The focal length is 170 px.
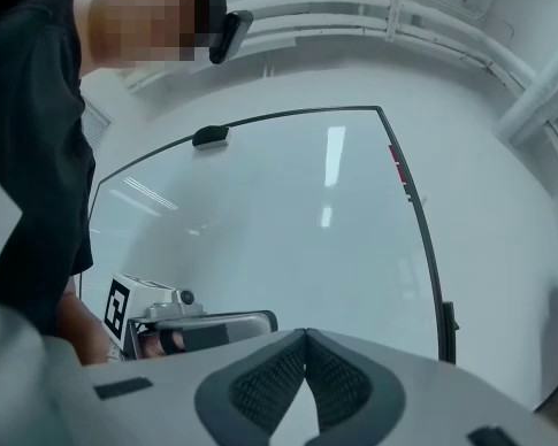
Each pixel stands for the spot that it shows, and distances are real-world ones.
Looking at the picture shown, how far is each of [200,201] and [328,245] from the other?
348mm

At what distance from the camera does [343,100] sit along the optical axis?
675mm

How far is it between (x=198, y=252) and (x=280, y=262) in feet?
0.678

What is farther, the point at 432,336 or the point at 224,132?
the point at 224,132

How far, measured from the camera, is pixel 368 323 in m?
0.273

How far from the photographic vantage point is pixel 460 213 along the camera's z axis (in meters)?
0.347

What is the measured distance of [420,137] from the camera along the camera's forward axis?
0.475m

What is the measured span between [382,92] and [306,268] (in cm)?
85.6

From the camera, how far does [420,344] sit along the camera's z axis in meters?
0.229

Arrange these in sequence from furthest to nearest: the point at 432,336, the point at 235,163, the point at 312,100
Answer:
the point at 312,100 → the point at 235,163 → the point at 432,336

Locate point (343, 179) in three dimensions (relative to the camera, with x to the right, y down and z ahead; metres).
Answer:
(0.150, -0.105, 0.391)

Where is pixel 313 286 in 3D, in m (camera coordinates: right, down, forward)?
(0.067, 0.127, 0.323)

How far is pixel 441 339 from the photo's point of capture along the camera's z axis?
0.217 metres

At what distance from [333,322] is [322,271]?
103mm

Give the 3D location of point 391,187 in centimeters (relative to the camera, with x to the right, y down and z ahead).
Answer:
(26.4, -9.0, 35.9)

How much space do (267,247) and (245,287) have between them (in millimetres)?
98

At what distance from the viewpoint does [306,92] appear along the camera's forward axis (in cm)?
79.4

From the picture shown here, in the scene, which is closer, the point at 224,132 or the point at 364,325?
the point at 364,325

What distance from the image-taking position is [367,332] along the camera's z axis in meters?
0.267

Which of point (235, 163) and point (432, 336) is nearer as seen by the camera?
point (432, 336)

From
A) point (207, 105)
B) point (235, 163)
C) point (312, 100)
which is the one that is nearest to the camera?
point (235, 163)

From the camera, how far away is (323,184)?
39.6cm

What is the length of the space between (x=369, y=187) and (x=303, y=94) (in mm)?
718
